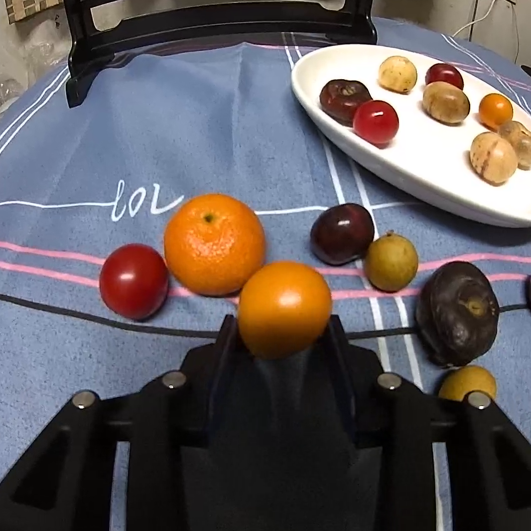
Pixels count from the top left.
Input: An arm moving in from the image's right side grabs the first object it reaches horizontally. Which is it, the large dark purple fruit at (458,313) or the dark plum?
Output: the large dark purple fruit
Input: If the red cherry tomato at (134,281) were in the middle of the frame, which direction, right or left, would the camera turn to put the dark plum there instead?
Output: right
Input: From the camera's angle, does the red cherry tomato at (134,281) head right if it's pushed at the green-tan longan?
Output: yes
